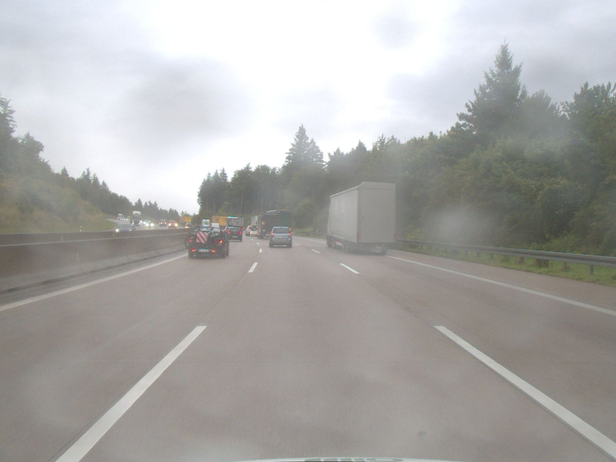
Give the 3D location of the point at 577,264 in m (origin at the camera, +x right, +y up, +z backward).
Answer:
(11.10, -1.32, -25.36)

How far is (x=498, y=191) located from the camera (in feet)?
140

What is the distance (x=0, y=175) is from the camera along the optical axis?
14.3m

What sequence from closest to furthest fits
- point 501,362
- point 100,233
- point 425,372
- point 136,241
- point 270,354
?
point 425,372 → point 501,362 → point 270,354 → point 136,241 → point 100,233

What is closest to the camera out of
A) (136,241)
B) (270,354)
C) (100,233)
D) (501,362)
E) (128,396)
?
(128,396)

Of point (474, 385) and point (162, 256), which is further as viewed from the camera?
point (162, 256)

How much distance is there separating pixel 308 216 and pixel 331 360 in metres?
29.2

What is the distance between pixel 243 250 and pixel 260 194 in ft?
8.46

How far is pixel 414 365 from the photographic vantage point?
712 cm

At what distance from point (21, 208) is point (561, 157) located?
25924 millimetres

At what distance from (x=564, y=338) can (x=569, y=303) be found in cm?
476

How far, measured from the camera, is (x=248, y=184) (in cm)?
2900

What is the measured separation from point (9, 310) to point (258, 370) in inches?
281

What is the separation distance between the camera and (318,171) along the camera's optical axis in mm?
36502

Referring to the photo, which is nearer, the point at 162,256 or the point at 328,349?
the point at 328,349

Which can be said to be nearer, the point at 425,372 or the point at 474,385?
the point at 474,385

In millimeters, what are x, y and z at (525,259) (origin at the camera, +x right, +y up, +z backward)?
(9458, -1178, -26802)

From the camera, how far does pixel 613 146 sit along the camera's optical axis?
3062 cm

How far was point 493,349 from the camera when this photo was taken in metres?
8.11

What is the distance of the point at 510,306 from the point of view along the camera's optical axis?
497 inches

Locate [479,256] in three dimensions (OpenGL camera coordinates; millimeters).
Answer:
(8941, -1290, -32184)

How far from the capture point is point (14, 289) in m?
14.3

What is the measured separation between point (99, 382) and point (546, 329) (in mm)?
6853
